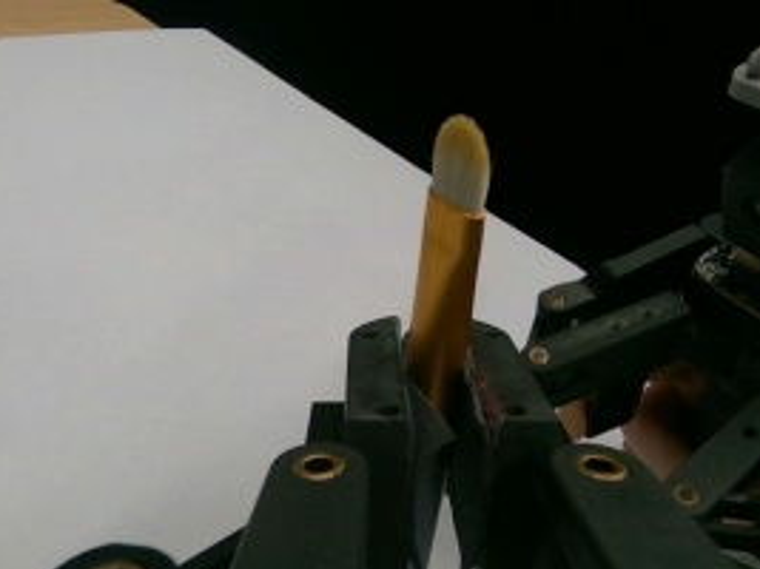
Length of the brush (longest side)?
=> around 0.041 meters
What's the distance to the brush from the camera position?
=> The camera is 0.085 meters from the brush.
